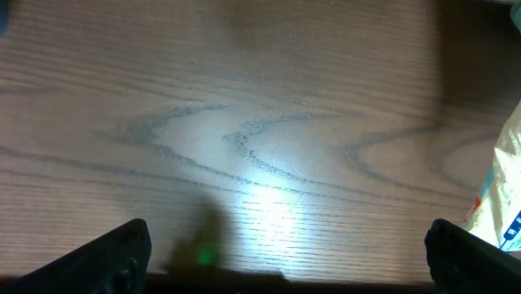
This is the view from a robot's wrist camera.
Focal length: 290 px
TCP lateral offset to the packet at (x=517, y=218) (centimetres) = 15.0 right
the packet at (x=517, y=218) ahead of fingertips along the gripper's axis (centimetres) = 7.0
